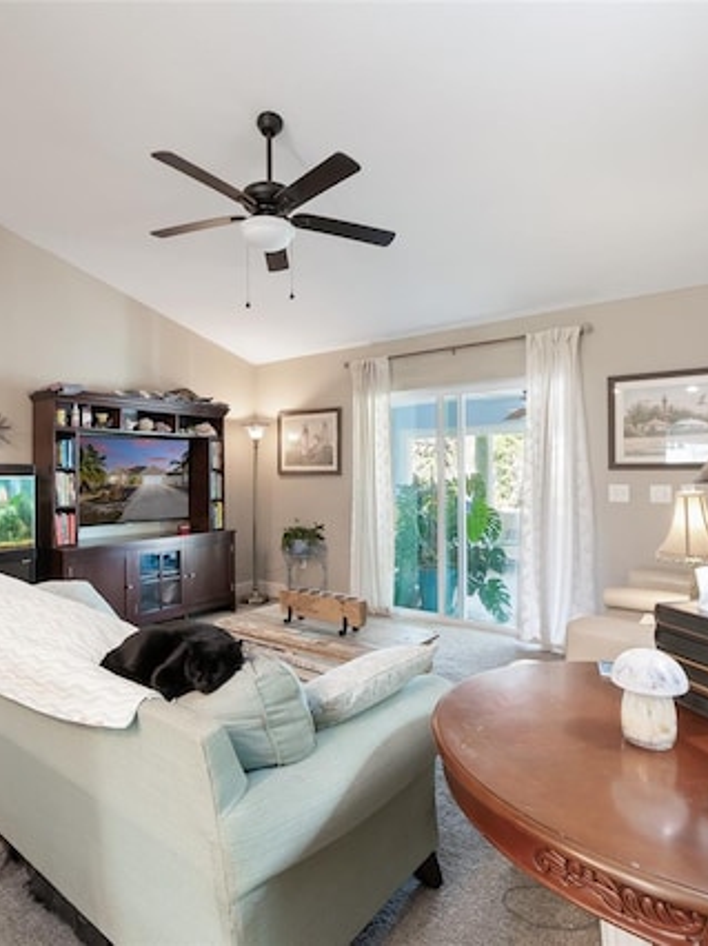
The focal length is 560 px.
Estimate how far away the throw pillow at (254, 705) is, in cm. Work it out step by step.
Endpoints: (175, 703), (315, 745)
Actual size ≈ 32.5 cm
Size in the image = sqrt((315 - 175)^2 + (745 - 703)^2) = 146 px
Distance from the camera = focal length * actual size / size in the image = 560 * 32.5 / 146 = 124.7 cm
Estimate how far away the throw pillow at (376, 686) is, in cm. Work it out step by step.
Endpoints: (309, 709), (436, 649)
Actual size ≈ 39.3 cm
Size in the image = sqrt((436 - 309)^2 + (709 - 649)^2) = 140 px
Distance from the camera = focal length * actual size / size in the image = 560 * 39.3 / 140 = 157.2 cm
